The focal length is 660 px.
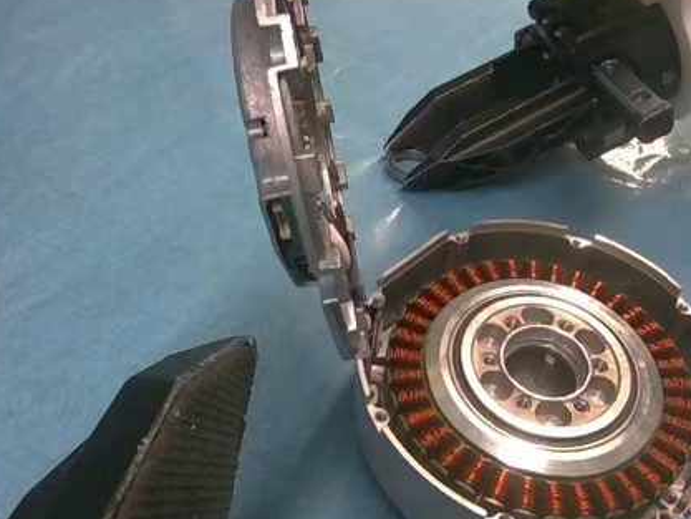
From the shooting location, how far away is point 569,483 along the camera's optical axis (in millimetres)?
136

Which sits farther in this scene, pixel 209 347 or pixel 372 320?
pixel 372 320

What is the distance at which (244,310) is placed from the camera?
0.203 meters

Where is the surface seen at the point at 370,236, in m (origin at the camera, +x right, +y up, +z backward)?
(0.009, 0.008, -0.230)

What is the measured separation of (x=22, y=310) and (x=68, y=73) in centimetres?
13.8

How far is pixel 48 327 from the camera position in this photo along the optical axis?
0.647 feet

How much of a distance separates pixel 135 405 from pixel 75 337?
12.9 cm

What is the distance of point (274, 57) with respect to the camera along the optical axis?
10.1cm

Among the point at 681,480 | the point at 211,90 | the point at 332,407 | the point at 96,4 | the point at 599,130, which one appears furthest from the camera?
the point at 96,4

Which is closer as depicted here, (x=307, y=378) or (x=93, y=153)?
(x=307, y=378)

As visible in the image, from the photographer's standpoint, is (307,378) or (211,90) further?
(211,90)

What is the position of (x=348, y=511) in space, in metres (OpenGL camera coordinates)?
(0.001, -0.062, -0.158)

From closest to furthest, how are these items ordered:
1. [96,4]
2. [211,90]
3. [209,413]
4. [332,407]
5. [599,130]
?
[209,413] → [332,407] → [599,130] → [211,90] → [96,4]

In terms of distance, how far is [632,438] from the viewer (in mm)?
143

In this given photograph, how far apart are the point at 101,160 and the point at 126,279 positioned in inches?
2.57

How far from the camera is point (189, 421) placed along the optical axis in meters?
0.079

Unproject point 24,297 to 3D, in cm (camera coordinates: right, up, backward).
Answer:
(-9.6, -1.2, -20.5)

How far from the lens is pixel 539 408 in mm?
148

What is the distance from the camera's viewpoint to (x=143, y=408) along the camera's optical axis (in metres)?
0.076

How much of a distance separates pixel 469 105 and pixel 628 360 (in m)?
0.129

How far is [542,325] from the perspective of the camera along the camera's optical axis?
0.165 m

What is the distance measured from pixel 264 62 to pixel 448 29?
26.9 cm

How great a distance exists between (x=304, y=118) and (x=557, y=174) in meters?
0.177
